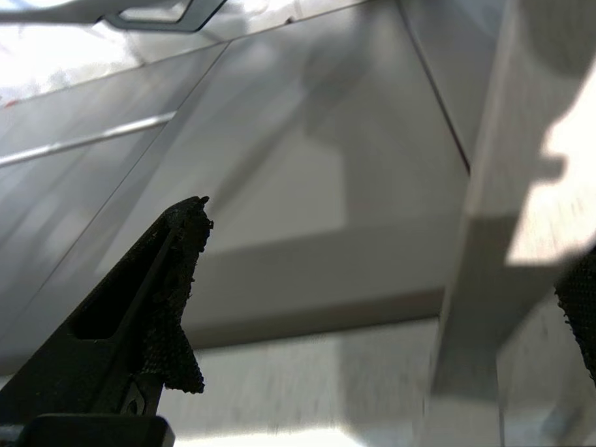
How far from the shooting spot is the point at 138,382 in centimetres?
7.7

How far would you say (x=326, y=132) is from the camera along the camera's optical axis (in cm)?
36.9

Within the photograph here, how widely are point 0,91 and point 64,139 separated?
0.487 m

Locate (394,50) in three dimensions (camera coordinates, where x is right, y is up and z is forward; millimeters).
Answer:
(113, 202, 482)

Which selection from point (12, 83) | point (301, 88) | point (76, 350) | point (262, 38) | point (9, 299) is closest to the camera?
point (76, 350)

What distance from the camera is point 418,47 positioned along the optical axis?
1.544 ft

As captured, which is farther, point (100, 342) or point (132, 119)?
point (132, 119)

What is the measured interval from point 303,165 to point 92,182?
0.762 feet

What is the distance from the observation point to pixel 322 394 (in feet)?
0.492

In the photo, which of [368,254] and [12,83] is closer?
[368,254]

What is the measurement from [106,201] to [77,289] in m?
0.118

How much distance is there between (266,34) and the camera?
0.731 meters

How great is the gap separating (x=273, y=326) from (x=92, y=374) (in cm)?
15.3

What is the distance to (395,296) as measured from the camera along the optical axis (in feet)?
0.679

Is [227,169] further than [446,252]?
Yes

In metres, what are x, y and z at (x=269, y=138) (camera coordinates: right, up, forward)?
(-0.026, 0.079, 0.394)

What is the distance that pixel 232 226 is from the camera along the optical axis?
29.6 cm

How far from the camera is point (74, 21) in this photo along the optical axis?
2.135ft

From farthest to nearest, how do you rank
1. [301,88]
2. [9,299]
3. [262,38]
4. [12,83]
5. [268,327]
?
[12,83] → [262,38] → [301,88] → [9,299] → [268,327]

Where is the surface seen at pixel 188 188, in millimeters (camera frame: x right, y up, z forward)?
(-91, 29, 359)

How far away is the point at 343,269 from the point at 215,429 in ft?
0.356

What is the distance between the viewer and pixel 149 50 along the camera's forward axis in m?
0.851

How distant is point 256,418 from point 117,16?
68.8cm
